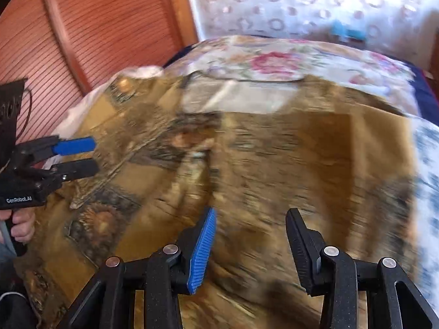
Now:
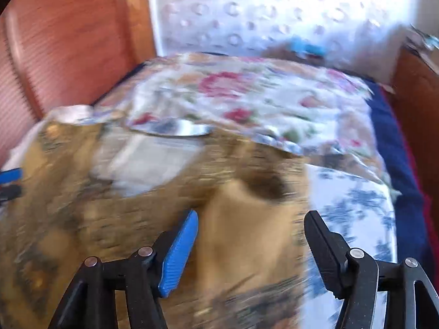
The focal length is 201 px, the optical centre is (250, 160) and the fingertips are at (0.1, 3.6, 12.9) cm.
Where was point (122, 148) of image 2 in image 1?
[216, 91]
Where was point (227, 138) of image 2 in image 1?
[320, 82]
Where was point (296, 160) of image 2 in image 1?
[384, 101]
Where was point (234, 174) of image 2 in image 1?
[335, 107]
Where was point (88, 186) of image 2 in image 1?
[181, 122]
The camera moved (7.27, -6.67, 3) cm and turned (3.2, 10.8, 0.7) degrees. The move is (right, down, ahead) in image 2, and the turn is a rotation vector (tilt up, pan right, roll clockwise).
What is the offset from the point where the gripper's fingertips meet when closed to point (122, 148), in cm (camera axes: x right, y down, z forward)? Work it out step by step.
Same point in image 1: (216, 91)
Lens distortion: too large to triangulate
Estimated depth: about 23.7 cm
Right of the camera: about -17.7 cm
Down from the camera: about -1.7 cm
From the fingertips = (right, down, depth) - fingertips = (-17.7, -1.7, 23.7) - (0.1, 3.6, 12.9) = (-17.8, -5.3, 10.8) cm
Between the fingers? no
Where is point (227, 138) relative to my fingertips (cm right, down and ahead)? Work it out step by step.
Same point in image 1: (320, 82)
Lens distortion: too large to triangulate
Estimated depth: about 24.1 cm
Right of the camera = (x - centre x) * depth / focal length = (227 - 250) * 24.1 / 201 = -2.8 cm
Down from the camera = (y - centre y) * depth / focal length = (138 - 160) * 24.1 / 201 = -2.6 cm
From the fingertips = (right, down, depth) - fingertips = (-2.8, -2.6, 24.1) - (0.1, 3.6, 12.9) = (-2.9, -6.2, 11.2) cm
Between the fingers? no
